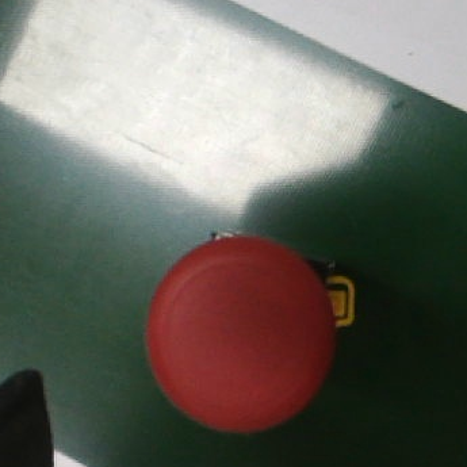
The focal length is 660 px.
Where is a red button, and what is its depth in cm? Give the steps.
Location: (240, 333)
Edges: (240, 237), (240, 431)
Apparent size = 431 - 237 = 194 px
Physical size ~ 3.7 cm
Distance = focal length * physical size / apparent size = 660 * 3.7 / 194 = 12.6 cm
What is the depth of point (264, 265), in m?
0.127
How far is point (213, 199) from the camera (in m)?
0.207
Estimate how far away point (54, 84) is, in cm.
21.1
